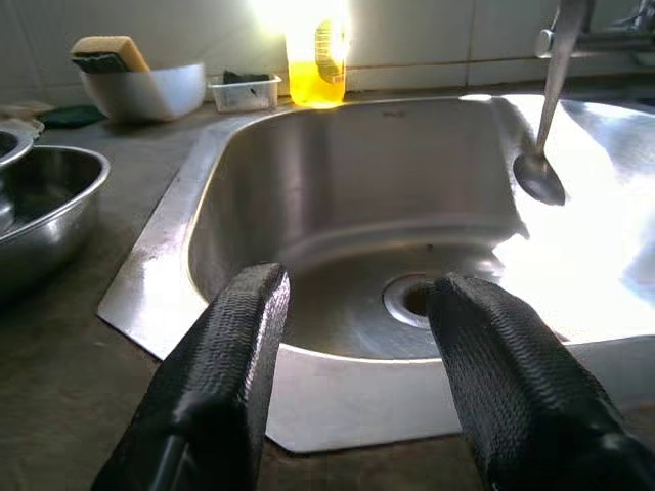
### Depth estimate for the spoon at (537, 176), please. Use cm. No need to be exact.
About 51 centimetres.

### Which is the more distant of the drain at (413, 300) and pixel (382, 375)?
The more distant is the drain at (413, 300).

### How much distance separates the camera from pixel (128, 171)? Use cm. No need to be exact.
Close to 31 centimetres.

